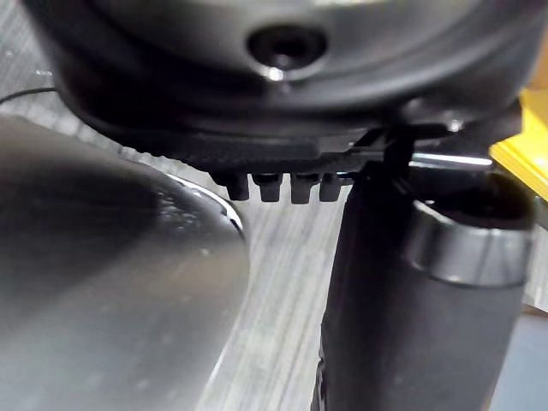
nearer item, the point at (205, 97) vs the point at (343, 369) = the point at (205, 97)
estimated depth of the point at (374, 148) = 2 inches
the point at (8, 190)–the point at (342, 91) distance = 6 inches
